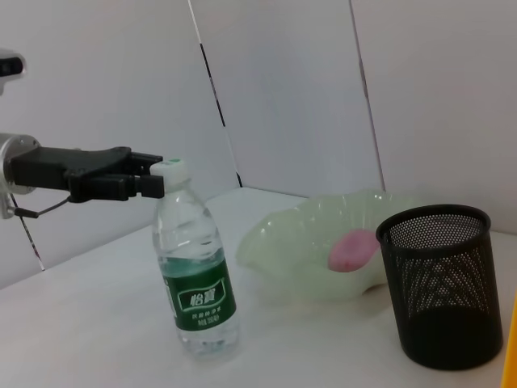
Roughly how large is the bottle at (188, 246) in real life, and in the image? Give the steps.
Physical size ≈ 17.6 cm
Opposite edges: (166, 161), (216, 353)
Size in pixels = √((216 - 166)² + (353 - 161)²) = 198 px
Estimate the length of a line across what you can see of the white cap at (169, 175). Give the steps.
Physical size ≈ 2.2 cm
Opposite edges: (165, 161), (173, 185)
Size in pixels = √((173 - 165)² + (185 - 161)²) = 25 px
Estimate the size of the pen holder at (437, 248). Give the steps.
Physical size ≈ 12.6 cm
Opposite edges: (431, 206), (448, 369)
Size in pixels = √((448 - 431)² + (369 - 206)²) = 164 px
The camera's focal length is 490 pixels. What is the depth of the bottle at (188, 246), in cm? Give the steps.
Depth = focal length · physical size / size in pixels = 490 · 17.6 / 198 = 43.6 cm
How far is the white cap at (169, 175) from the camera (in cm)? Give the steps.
Depth = focal length · physical size / size in pixels = 490 · 2.2 / 25 = 43.1 cm
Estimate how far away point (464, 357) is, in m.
0.357
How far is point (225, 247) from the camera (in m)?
0.704
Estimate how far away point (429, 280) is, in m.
0.345
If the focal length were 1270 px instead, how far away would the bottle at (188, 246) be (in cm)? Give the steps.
Depth = focal length · physical size / size in pixels = 1270 · 17.6 / 198 = 112.9 cm
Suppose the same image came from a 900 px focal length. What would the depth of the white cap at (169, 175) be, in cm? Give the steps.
Depth = focal length · physical size / size in pixels = 900 · 2.2 / 25 = 79.2 cm
